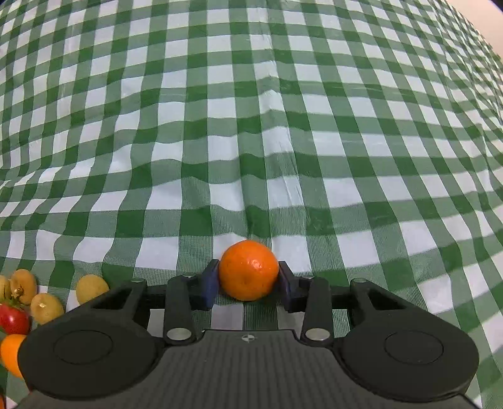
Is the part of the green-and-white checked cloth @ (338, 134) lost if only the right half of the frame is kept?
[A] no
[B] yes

A

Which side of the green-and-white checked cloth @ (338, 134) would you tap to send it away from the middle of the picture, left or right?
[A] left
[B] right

A

